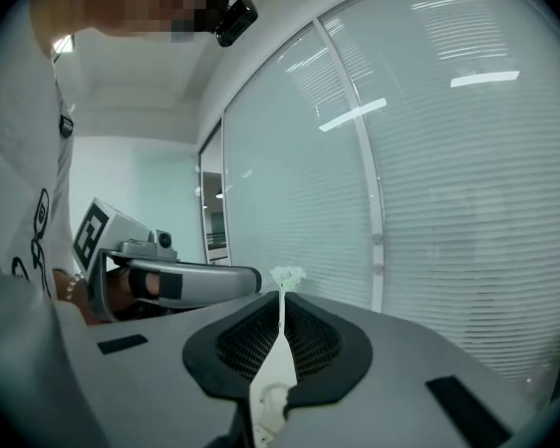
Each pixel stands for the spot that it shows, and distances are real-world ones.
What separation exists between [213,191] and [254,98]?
1434 millimetres

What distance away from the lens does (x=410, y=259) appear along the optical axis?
34.6 cm

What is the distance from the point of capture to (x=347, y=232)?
0.490 meters

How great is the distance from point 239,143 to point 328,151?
70.4cm

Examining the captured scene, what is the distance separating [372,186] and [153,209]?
78.75 inches

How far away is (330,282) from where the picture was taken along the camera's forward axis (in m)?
0.546

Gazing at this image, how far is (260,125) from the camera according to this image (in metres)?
0.784

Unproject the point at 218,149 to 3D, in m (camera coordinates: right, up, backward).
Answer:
(-0.763, 0.914, -1.666)

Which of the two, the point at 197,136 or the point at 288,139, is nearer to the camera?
the point at 288,139

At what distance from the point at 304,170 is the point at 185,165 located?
5.933 ft

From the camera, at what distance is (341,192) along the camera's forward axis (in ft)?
1.628

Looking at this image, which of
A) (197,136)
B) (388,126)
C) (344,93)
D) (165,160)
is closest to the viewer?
(388,126)

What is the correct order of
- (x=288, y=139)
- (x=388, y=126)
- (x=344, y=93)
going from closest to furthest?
(x=388, y=126), (x=344, y=93), (x=288, y=139)

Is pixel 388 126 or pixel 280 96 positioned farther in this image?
pixel 280 96

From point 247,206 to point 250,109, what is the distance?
672 mm

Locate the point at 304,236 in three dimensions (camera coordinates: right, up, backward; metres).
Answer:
(0.102, -0.053, -0.624)

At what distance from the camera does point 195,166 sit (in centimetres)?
179.9

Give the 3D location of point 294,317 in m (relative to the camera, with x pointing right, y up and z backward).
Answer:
(0.009, -0.061, -0.090)

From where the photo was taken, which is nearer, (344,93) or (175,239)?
(344,93)

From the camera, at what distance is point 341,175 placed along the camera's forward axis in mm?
491

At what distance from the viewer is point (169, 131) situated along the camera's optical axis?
5.015 ft

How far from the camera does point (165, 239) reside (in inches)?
5.67

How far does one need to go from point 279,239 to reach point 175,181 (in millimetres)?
1670
